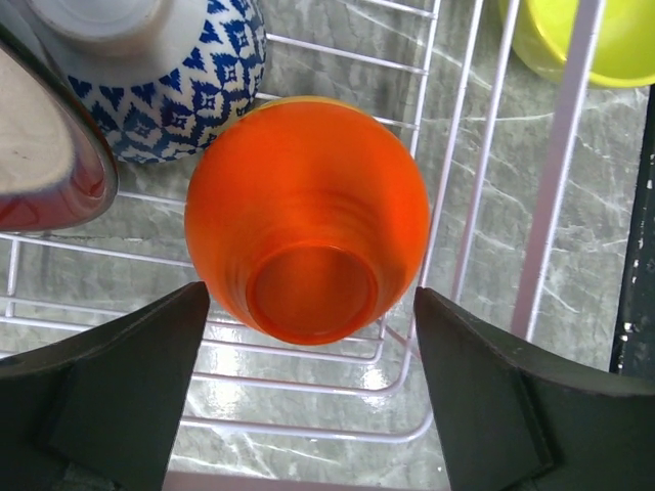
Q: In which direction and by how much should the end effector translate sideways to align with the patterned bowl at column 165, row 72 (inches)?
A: 2.3 left
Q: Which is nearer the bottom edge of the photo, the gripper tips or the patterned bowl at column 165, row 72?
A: The gripper tips.
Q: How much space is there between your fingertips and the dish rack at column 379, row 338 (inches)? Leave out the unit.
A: 4.5
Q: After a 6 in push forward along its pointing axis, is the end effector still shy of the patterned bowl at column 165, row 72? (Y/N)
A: N.
